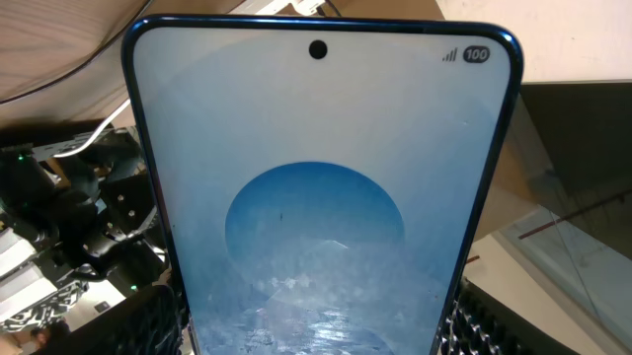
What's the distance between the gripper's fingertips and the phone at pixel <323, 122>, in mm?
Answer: 54 mm
